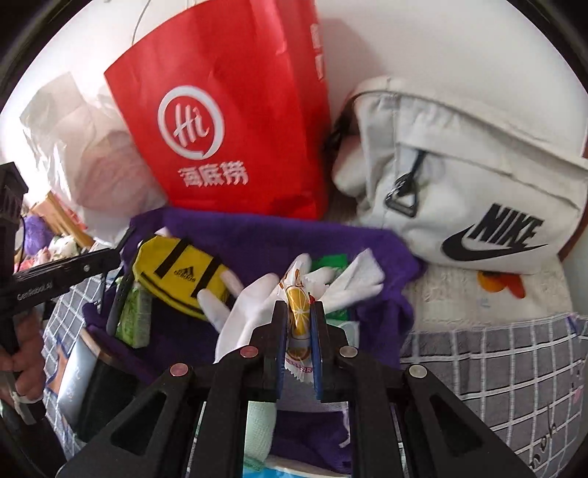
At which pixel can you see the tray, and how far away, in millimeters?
(265, 235), 251 millimeters

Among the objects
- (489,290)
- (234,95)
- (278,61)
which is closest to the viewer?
(278,61)

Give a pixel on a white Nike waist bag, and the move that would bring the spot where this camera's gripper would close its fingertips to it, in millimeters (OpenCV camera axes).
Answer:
(459, 191), offset (136, -86, 23)

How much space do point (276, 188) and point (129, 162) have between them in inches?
9.91

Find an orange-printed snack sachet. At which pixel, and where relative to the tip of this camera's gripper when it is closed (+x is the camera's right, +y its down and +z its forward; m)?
(298, 305), offset (-0.001, -0.009, -0.017)

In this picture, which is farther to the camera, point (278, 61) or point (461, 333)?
point (461, 333)

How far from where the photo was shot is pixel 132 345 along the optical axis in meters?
0.18

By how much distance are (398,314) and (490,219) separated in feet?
0.40

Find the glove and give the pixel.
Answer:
[254, 302]

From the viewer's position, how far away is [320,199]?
248 mm

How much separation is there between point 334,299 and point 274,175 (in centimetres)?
12.9

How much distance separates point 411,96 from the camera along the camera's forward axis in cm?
13.2

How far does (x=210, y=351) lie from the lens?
19.0 centimetres

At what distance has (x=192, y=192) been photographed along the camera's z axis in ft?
0.86

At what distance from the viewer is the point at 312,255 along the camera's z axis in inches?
9.43

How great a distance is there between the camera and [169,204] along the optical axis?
31.2 cm

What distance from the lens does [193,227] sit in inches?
11.03

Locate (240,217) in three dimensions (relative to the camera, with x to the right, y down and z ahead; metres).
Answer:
(-0.067, -0.038, 0.257)

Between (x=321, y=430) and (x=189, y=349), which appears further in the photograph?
(x=189, y=349)

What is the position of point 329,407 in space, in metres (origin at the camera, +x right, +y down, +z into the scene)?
(0.023, 0.121, 0.143)

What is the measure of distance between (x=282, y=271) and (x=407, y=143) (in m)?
0.17
